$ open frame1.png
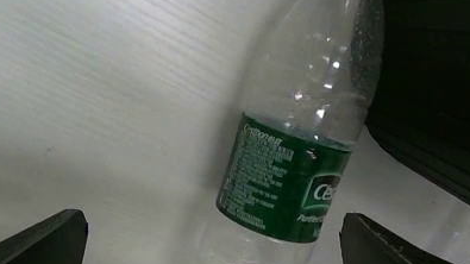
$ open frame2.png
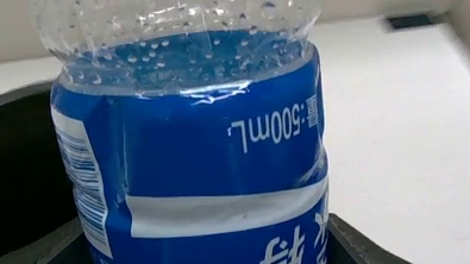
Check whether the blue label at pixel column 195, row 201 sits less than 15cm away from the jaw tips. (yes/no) yes
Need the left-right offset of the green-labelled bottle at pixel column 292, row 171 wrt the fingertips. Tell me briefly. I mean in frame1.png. Around 3.8cm to the right.
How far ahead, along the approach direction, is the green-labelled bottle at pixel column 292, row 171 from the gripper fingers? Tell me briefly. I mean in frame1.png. Something like 6.8cm.
